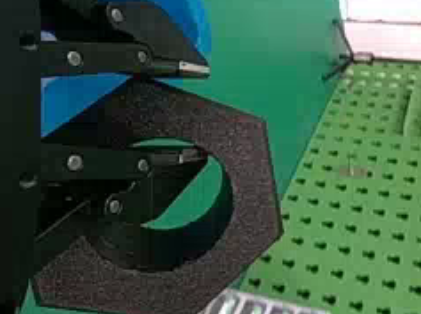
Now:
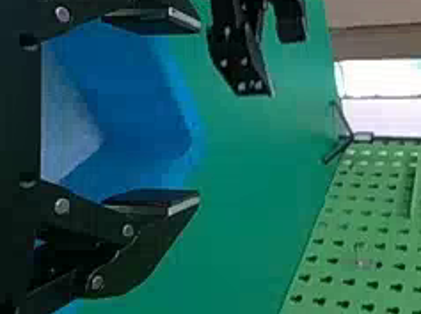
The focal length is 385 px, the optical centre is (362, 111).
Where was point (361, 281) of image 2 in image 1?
[352, 187]
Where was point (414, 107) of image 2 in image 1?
[416, 33]
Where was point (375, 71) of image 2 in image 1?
out of view
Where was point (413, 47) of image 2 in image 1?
out of view
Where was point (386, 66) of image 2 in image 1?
out of view
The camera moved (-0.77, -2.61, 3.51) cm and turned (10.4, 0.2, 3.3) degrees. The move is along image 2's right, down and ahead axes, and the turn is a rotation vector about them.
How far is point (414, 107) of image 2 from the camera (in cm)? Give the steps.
In image 1: (416, 33)
Lens distortion: small
Without the rotation = (416, 33) rotated by (-10.4, -0.2, -3.3) degrees = (411, 101)
Disparity in y = 101 - 107 = -6 px, too small to triangulate
Depth by eye ≈ 161.5 cm
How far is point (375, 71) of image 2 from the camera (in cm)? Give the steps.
In image 1: out of view, so can't triangulate
Depth by eye ≈ 320.8 cm
